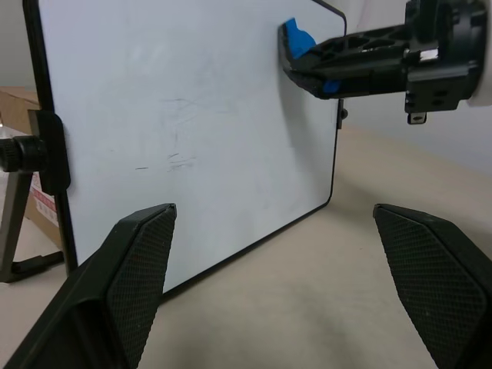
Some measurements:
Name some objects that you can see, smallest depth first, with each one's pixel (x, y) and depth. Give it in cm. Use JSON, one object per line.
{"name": "whiteboard", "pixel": [190, 104], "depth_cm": 17.0}
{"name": "brown cardboard box", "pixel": [15, 103], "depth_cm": 18.4}

